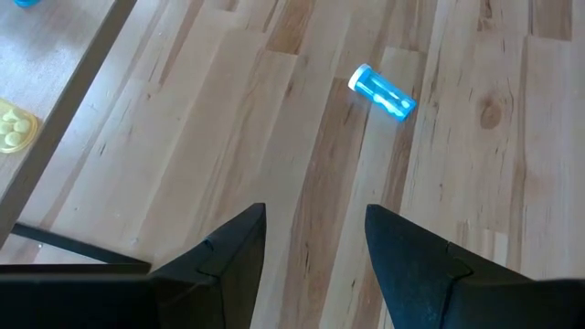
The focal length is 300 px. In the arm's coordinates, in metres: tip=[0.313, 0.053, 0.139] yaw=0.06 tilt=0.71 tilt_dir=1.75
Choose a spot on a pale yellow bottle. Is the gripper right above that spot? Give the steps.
Pale yellow bottle: pixel (19, 122)
Where the gripper would land: (325, 252)
Offset right in the image: about -0.329 m
Offset up in the image: about 0.137 m
Image right, in the arm's axes = (cos(yaw), sin(yaw)) = (cos(0.06), sin(0.06)) = (0.998, 0.060)
Image up, in the arm's axes = (-sin(yaw), cos(yaw)) = (-0.060, 0.998)
Move = offset right * image right + offset up * image up = -0.329 * (0.998, 0.060) + 0.137 * (-0.060, 0.998) = (-0.337, 0.117) m
Target = tip + move = (0.313, 0.053) + (-0.337, 0.117) = (-0.024, 0.170) m
Length of the move = sqrt((-0.337)^2 + 0.117^2) = 0.357 m
Lined up (within 0.02 m)? 0.357 >= 0.02, so no
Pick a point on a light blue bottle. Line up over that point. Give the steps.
Light blue bottle: pixel (368, 82)
Where the gripper would land: (325, 252)
Offset right in the image: about 0.046 m
Offset up in the image: about 0.153 m
Image right, in the arm's axes = (cos(yaw), sin(yaw)) = (cos(0.06), sin(0.06)) = (0.998, 0.060)
Image up, in the arm's axes = (-sin(yaw), cos(yaw)) = (-0.060, 0.998)
Move = offset right * image right + offset up * image up = 0.046 * (0.998, 0.060) + 0.153 * (-0.060, 0.998) = (0.037, 0.155) m
Target = tip + move = (0.313, 0.053) + (0.037, 0.155) = (0.350, 0.208) m
Length of the move = sqrt(0.037^2 + 0.155^2) = 0.159 m
Lined up to begin with (within 0.02 m)? 0.159 >= 0.02, so no
